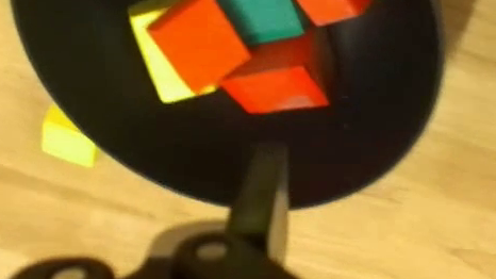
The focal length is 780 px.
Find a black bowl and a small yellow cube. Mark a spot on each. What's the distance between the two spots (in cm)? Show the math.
Black bowl: pixel (183, 143), depth ≈ 35.7 cm
Small yellow cube: pixel (60, 143), depth ≈ 40.8 cm
Gap in the image plane ≈ 7.6 cm
Depth gap = 40.8 − 35.7 = 5.1 cm
Distance = √(gap in the image plane² + depth gap²) = √(7.6² + 5.1²) = 9.2 cm
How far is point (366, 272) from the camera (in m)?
0.45
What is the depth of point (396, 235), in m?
0.43
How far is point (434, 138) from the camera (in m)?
0.39
